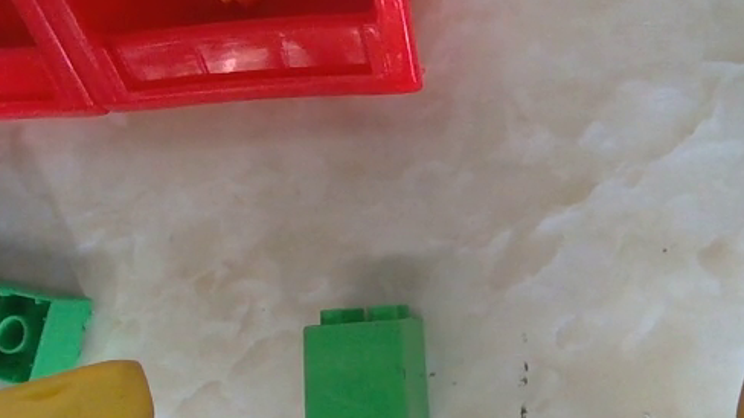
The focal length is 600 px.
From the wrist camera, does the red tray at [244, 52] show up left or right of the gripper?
Left!

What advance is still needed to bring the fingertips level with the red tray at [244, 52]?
Still 13.0 centimetres.

